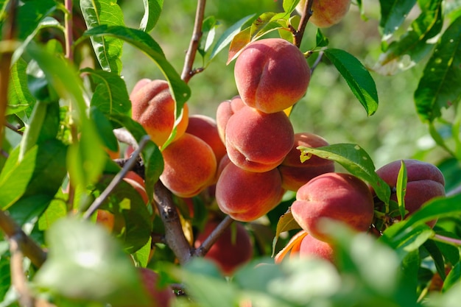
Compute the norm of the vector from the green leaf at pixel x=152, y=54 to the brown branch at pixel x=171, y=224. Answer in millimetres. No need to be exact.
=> 222 millimeters or so.
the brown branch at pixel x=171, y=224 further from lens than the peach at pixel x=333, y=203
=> Yep.
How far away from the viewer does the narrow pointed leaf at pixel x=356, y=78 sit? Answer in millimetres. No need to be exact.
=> Looks like 822 millimeters.
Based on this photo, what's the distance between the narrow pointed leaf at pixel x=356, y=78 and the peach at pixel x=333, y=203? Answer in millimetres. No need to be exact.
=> I get 147 millimeters.
